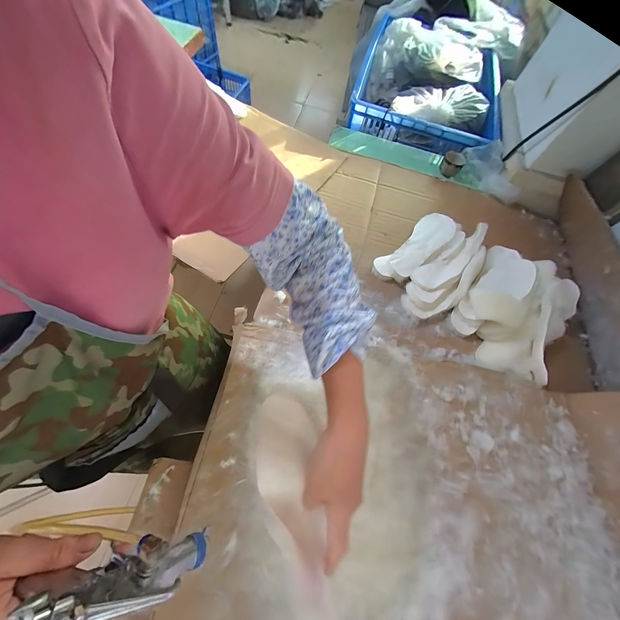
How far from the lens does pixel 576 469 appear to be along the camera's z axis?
17.04 inches

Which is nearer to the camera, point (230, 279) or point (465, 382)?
point (465, 382)

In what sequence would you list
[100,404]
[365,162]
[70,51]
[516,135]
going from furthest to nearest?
[516,135] > [365,162] > [100,404] > [70,51]

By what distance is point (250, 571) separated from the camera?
0.342 meters

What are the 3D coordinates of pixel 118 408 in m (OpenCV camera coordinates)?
(-0.189, 0.097, 0.258)

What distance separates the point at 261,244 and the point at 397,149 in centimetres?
85.8

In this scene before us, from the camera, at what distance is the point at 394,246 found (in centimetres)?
64.9

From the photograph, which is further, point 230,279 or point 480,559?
point 230,279

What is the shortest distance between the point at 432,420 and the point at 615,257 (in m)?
0.551

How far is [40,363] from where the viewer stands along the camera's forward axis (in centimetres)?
17.1

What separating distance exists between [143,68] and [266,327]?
397 mm

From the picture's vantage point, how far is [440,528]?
1.218 feet

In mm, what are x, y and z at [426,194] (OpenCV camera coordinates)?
(335, -330, 751)

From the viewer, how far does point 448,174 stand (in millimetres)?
808

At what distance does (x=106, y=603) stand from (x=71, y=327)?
19.0cm

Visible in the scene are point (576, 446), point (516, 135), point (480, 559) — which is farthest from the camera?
point (516, 135)

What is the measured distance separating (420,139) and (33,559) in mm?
1182

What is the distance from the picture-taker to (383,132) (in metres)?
0.911

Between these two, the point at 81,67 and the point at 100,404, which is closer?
the point at 81,67

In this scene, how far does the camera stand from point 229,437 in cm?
40.7

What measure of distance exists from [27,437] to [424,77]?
1438 millimetres

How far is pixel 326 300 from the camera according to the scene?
0.265m

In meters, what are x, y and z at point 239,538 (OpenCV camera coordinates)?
(-0.096, 0.310, 0.355)
